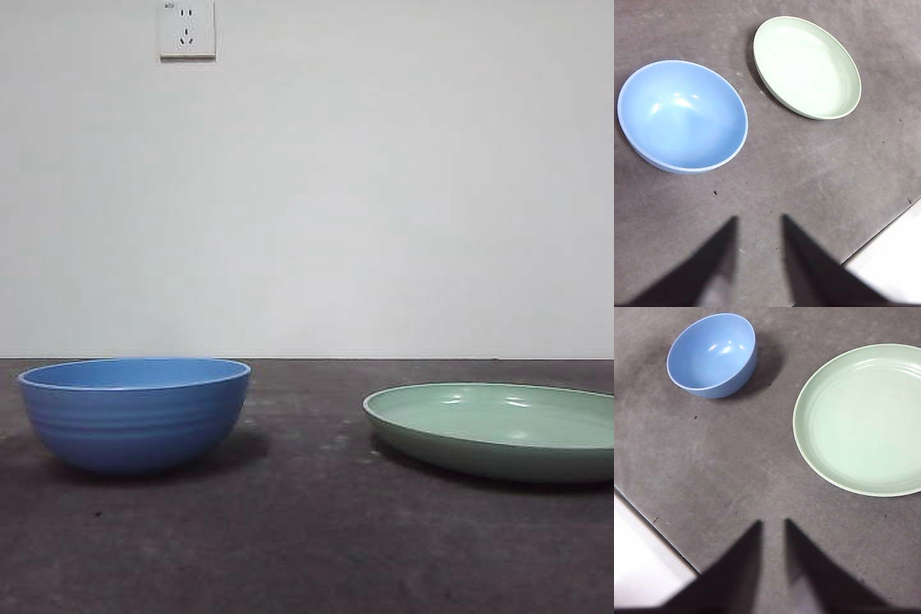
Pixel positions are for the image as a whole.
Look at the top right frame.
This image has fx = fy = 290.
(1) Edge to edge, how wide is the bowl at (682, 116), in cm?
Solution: 13.6
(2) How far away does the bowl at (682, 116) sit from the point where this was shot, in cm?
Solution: 35.4
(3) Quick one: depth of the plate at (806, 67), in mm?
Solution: 494
